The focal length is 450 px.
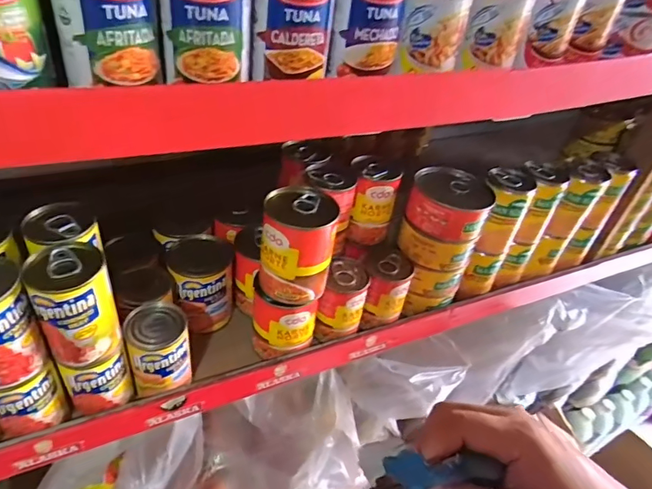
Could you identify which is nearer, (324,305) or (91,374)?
(91,374)

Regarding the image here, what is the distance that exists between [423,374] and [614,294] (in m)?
0.40

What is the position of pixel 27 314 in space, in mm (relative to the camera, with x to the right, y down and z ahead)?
(-213, 50, 310)

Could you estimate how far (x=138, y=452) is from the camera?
676 mm

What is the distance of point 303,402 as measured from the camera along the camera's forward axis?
2.621 feet

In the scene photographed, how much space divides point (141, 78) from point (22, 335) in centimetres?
20.3

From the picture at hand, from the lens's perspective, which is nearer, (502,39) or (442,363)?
(502,39)

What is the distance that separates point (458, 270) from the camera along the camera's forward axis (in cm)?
51.7

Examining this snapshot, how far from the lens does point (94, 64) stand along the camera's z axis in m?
0.24

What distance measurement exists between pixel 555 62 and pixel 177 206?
2.099 feet

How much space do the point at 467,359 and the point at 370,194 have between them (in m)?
0.48

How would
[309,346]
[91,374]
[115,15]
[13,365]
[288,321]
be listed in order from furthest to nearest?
[309,346] > [288,321] > [91,374] > [13,365] > [115,15]

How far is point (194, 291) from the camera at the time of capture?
17.86 inches

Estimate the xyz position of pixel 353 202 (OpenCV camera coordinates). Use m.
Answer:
(0.028, -0.043, 0.468)

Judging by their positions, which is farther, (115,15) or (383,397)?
(383,397)

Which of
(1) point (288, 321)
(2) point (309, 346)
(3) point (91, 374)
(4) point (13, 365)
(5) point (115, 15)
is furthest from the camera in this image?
(2) point (309, 346)

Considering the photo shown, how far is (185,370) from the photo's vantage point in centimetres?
41.0

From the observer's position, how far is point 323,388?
30.04 inches

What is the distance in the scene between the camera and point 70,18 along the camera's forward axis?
0.23 m

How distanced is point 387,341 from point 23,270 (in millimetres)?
363

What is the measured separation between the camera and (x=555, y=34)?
0.36 metres

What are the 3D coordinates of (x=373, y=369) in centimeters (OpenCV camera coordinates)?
(8.1, 21.9, 79.9)

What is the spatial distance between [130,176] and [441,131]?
60.1 centimetres
